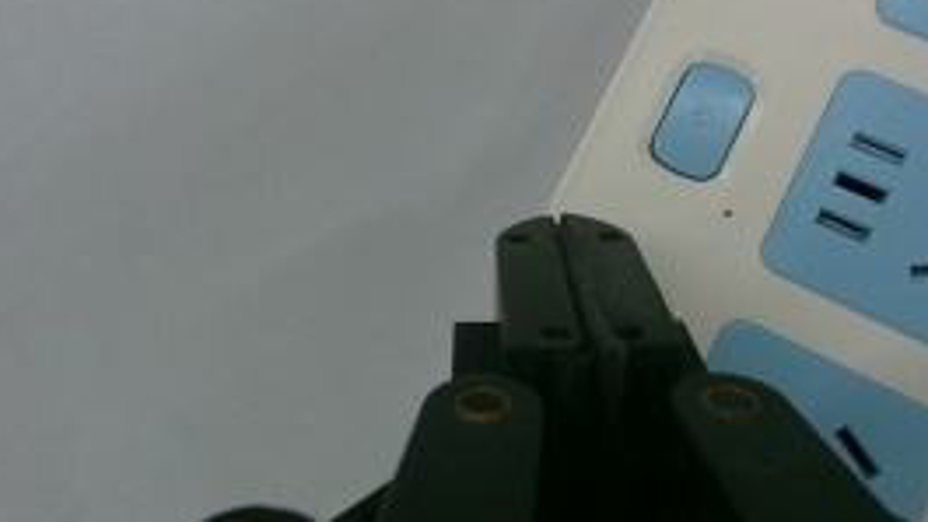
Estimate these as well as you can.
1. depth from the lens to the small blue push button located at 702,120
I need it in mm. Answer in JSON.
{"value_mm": 119}
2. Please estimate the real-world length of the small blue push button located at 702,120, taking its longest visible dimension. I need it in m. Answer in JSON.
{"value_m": 0.019}
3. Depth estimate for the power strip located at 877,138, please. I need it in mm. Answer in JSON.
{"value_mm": 114}
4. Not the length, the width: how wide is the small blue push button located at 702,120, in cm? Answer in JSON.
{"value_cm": 1.1}
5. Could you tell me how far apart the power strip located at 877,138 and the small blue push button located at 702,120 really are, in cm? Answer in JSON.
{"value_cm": 2.6}
